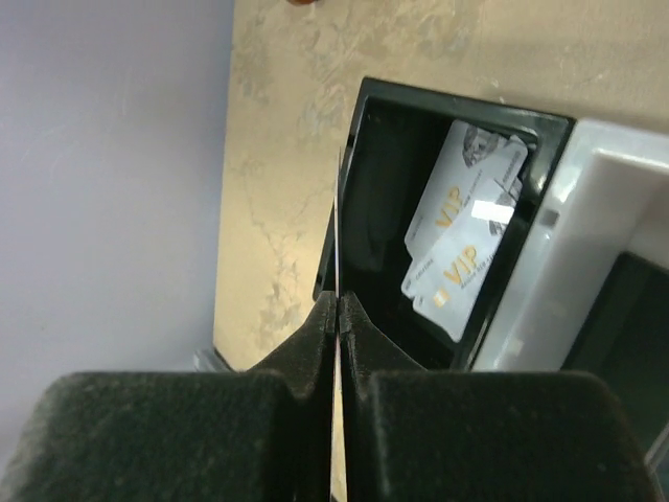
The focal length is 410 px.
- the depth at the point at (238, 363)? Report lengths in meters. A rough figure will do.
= 0.58
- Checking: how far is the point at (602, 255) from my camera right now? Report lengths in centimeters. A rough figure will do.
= 18
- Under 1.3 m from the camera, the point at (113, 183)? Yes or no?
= Yes
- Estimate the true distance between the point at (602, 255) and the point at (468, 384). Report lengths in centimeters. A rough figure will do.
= 18
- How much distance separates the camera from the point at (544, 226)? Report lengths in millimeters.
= 149
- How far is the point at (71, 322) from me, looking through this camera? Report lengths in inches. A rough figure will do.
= 22
